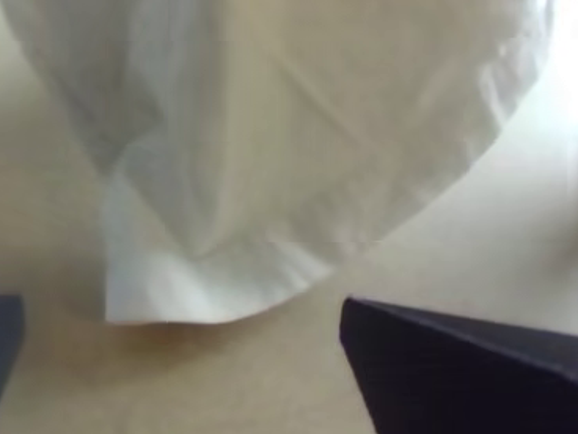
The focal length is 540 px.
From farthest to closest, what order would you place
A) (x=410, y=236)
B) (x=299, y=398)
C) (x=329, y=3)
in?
(x=410, y=236), (x=299, y=398), (x=329, y=3)

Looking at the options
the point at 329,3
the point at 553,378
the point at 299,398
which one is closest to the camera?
the point at 553,378

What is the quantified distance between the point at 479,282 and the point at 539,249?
0.047 m

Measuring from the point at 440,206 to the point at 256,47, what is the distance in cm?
15.5

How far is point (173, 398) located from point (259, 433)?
33 millimetres

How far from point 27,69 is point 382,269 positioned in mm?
225

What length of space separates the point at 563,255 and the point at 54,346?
0.807 feet

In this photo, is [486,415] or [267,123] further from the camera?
[267,123]

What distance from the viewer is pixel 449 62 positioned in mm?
166

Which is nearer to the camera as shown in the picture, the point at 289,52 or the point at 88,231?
the point at 289,52

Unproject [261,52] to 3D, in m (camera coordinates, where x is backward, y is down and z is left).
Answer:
(-0.145, -0.045, 0.007)

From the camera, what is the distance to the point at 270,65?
14.8cm

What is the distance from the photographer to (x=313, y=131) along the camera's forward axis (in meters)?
0.167

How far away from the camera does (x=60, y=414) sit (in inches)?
6.74

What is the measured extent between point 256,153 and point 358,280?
9.2 centimetres

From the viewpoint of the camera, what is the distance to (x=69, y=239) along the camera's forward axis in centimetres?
21.7

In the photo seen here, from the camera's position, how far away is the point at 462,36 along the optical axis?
16.1 centimetres

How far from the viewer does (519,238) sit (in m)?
0.263

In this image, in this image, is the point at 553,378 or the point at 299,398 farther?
the point at 299,398

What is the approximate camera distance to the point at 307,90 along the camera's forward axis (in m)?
0.157

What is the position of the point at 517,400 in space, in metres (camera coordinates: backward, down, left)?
(-0.063, 0.024, -0.030)

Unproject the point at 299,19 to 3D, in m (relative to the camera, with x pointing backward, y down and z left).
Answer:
(-0.144, -0.054, -0.004)

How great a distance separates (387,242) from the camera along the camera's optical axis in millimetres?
246
